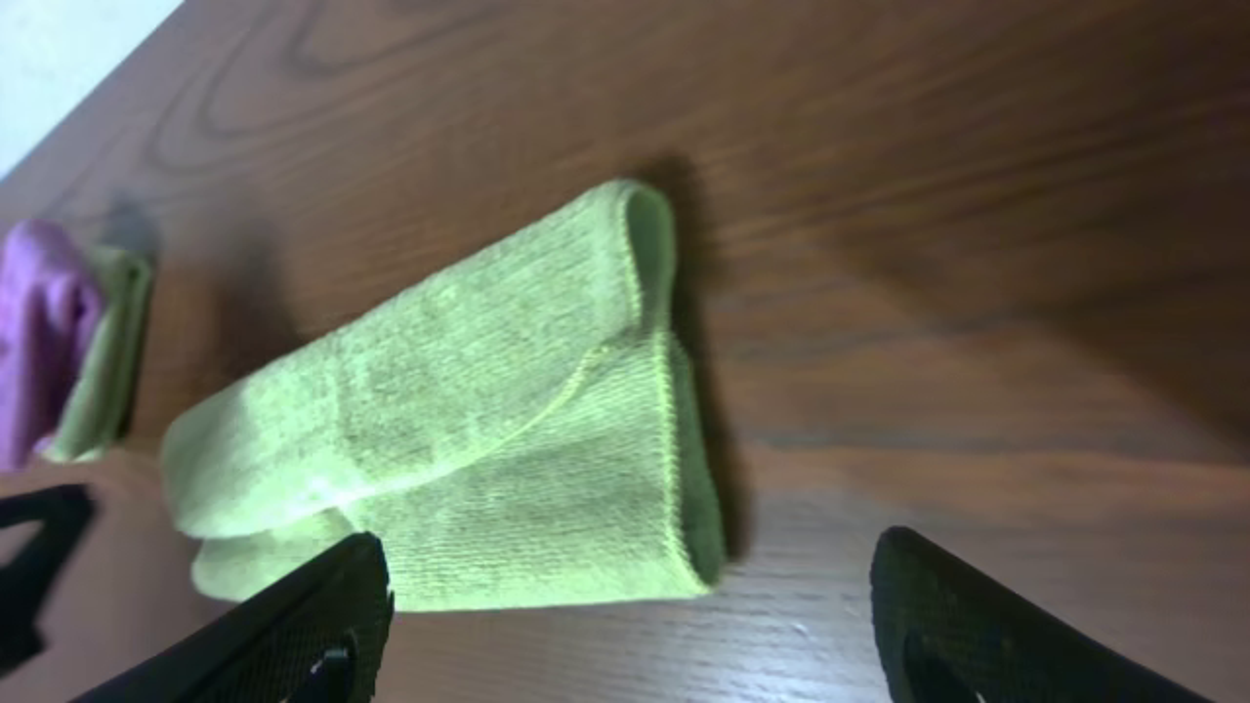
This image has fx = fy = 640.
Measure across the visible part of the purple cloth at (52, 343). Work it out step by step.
Real size ~ 14.6 cm
Endpoints: (52, 225), (52, 432)
Size in pixels = 432 - 225 = 207 px
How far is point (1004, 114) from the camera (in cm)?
15.2
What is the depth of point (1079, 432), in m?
0.139
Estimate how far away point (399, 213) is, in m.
0.285
